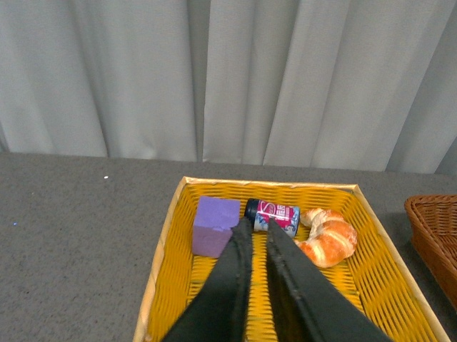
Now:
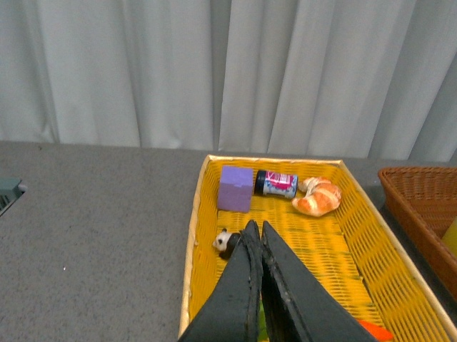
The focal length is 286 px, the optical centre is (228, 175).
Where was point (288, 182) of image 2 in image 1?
[286, 217]
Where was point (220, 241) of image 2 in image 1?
hidden
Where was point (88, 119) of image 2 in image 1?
[39, 124]
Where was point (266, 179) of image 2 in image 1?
[258, 213]
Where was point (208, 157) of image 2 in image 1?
[185, 179]
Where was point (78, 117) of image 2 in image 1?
[27, 121]
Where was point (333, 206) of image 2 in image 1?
[346, 254]
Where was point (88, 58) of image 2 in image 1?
[27, 47]
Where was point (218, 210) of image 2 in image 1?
[194, 256]
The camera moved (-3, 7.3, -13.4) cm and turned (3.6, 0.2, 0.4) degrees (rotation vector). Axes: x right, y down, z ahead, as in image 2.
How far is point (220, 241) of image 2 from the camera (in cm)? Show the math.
Same point in image 1: hidden, so can't triangulate
Depth ≈ 41.2 cm
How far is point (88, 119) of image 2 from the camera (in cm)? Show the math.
Same point in image 1: (39, 124)
Lens distortion: small
Corrected for the turn = (39, 124) rotated by (-3.6, -0.2, -0.4) degrees = (39, 144)
Shift in x = 39 − 88 = -49 px
Pixels from centre = 39 − 228 = -189 px
Depth = (focal length × move right − pixels from centre × move ahead) ÷ shift = (286 × (-3) − (-189) × (-13.4)) ÷ (-49) = (-858 − 2532.6) ÷ (-49) = -3390.6 ÷ (-49) = 69.2 cm
